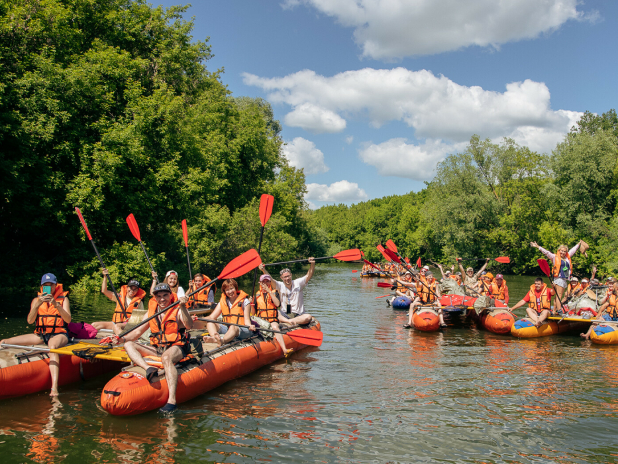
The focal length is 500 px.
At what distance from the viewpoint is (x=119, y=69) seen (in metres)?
19.4

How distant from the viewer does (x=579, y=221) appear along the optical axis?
32.8 metres

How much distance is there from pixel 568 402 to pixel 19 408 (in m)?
7.64

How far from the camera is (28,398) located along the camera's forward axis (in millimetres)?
7199

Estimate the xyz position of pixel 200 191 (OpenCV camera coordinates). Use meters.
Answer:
(-4.92, -1.86, 23.26)

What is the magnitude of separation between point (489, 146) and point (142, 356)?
36.7 meters

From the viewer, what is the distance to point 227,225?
27.4 m

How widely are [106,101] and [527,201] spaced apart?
30895mm

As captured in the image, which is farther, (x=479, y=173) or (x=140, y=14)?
(x=479, y=173)

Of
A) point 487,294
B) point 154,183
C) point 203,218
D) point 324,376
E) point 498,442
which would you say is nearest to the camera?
point 498,442

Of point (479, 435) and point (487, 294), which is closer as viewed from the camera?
point (479, 435)

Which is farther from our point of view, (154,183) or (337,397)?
(154,183)

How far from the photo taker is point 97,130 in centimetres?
1897

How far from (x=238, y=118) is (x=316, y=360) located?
28719mm

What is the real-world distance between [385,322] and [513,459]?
32.8ft

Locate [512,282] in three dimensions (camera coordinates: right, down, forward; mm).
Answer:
(13055, 3253, 31579)

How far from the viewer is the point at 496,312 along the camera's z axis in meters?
13.2

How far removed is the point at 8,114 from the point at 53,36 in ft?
13.6

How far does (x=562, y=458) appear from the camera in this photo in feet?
18.0

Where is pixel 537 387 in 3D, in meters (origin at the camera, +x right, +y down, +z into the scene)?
(3.75, 2.54, 8.06)

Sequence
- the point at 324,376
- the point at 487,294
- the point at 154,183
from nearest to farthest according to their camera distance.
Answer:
the point at 324,376 → the point at 487,294 → the point at 154,183

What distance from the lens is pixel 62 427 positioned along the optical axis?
6.28 m

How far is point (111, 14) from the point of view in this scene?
20694mm
